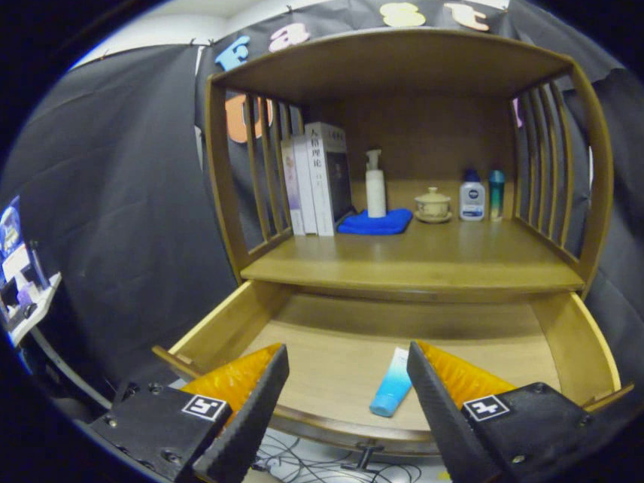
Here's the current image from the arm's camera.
point (425, 75) depth estimate (cm) = 34.6
point (208, 122) or point (361, 122) nearer camera = point (208, 122)
point (507, 290) depth from viewpoint (cm) = 22.4
point (223, 129) z-depth (cm) = 34.2
distance from camera to point (214, 162) (cm) = 33.8
depth at point (260, 83) (cm) = 37.3
